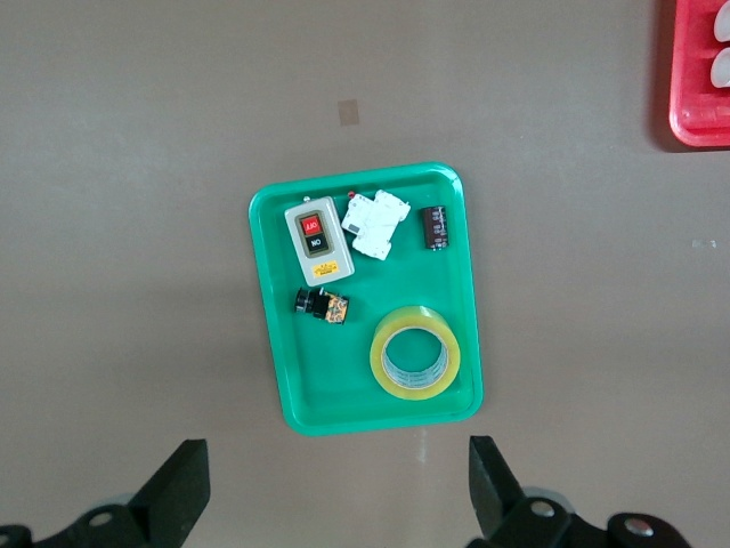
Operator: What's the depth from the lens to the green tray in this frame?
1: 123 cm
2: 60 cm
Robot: 2: 60 cm
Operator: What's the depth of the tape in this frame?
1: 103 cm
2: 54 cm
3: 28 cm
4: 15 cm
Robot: 2: 54 cm
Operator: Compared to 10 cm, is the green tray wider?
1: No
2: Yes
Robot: 2: Yes
